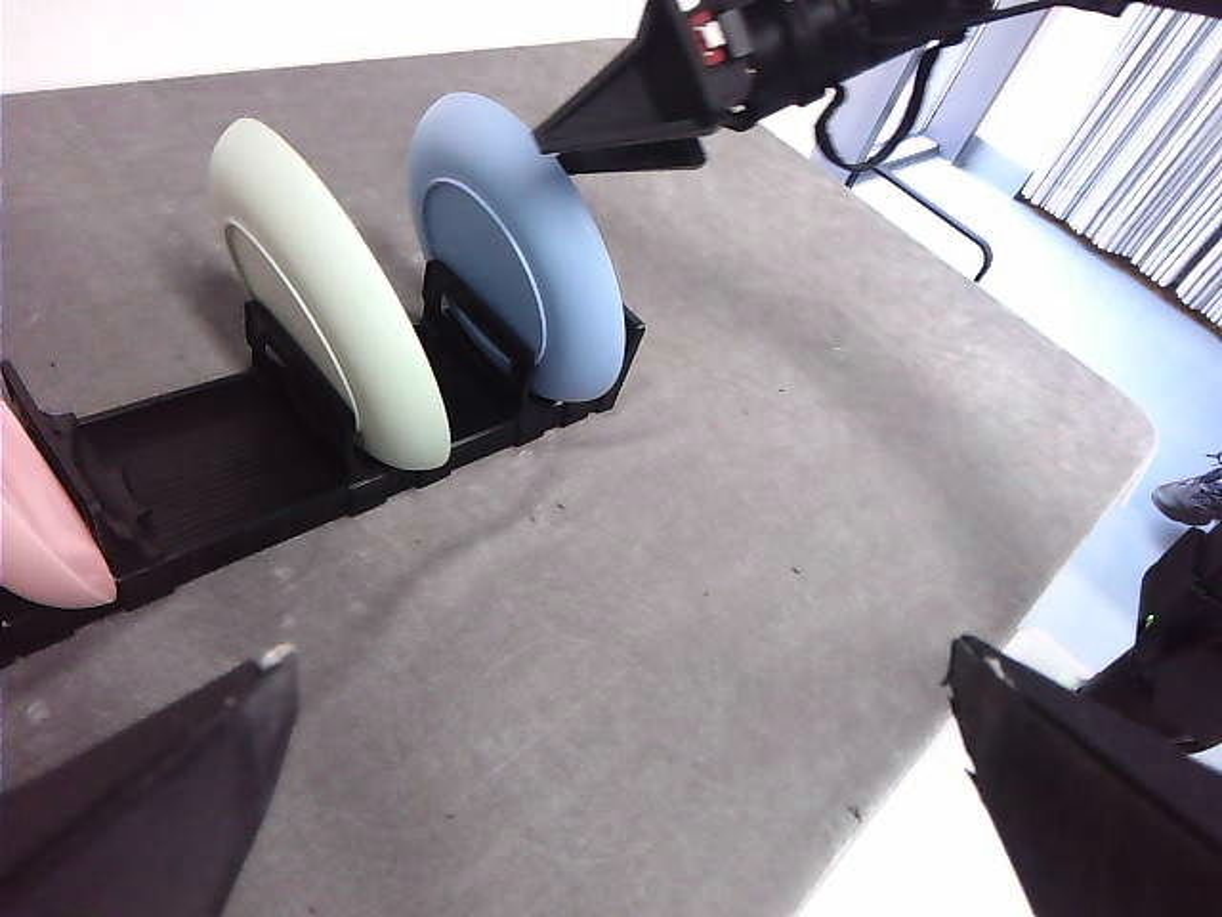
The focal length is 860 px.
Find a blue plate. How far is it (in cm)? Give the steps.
Pixel: (499, 211)
Endpoints: (421, 122), (620, 367)
Size in the image = √((620 - 421)² + (367 - 122)²) = 316 px
Real size ≈ 17.6 cm
Depth = focal length · real size / size in the image = 860 · 17.6 / 316 = 47.9 cm
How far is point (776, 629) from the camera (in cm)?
54.4
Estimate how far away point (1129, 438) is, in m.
0.836
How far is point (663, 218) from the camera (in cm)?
84.3
